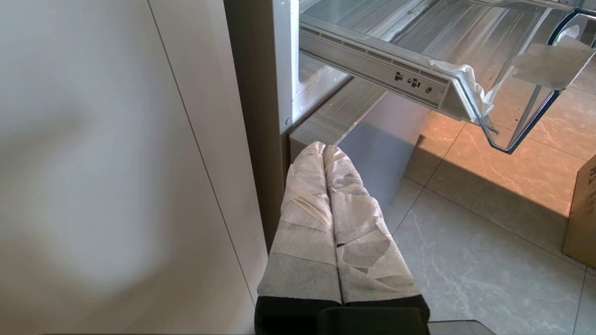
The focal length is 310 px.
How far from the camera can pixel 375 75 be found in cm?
34.1

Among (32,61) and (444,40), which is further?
(444,40)

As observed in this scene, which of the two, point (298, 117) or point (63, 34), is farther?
point (298, 117)

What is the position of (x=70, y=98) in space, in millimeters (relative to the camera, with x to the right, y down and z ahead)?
(-131, -40, 178)

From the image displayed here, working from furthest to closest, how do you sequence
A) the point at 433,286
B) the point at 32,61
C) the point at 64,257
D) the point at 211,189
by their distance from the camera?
1. the point at 433,286
2. the point at 211,189
3. the point at 64,257
4. the point at 32,61

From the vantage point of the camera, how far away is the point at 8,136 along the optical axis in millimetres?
162

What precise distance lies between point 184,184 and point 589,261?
1391 mm

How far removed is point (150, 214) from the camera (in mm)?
276

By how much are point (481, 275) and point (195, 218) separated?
3.516 ft

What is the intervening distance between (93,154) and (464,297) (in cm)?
113.3

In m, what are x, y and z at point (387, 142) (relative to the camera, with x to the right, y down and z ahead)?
(0.181, -0.052, 0.632)

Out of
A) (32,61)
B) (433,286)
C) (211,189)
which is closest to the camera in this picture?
(32,61)

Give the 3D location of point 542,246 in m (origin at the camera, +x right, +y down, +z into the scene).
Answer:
(0.885, 0.287, 1.114)

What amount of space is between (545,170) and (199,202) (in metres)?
1.540

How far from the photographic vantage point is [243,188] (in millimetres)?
400

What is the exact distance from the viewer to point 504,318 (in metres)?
0.961

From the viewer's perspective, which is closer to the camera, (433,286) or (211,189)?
(211,189)

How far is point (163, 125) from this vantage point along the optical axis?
0.244 m

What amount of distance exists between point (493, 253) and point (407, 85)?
41.16 inches

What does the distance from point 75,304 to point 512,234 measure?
52.50 inches

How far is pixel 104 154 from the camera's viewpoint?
21.2 cm

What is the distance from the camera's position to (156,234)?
29.4cm

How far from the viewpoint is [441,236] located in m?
1.136
